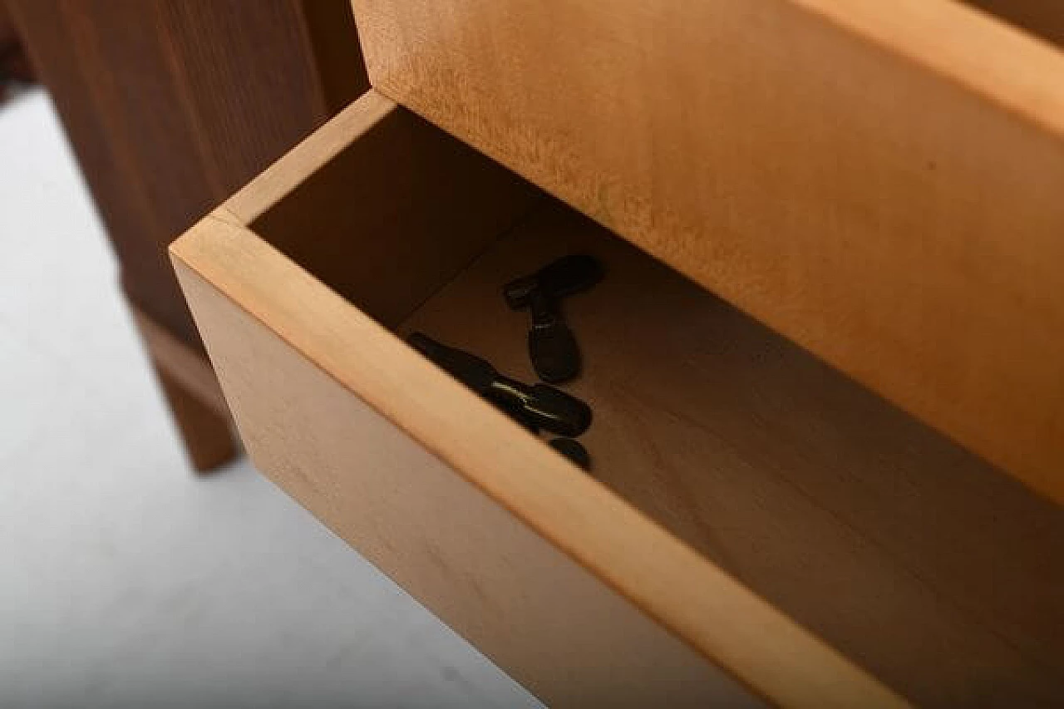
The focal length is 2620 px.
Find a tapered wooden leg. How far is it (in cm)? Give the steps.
Position in the image: (189, 395)
Endpoints: (134, 306), (224, 461)
Apparent size = √((224 − 134)² + (461 − 306)²) = 179 px
True size ≈ 8.5 cm
Distance from the camera = focal length × true size ÷ apparent size = 2620 × 8.5 ÷ 179 = 124.4 cm
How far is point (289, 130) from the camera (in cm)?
90.9
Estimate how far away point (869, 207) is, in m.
0.64
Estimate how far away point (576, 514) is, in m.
0.65
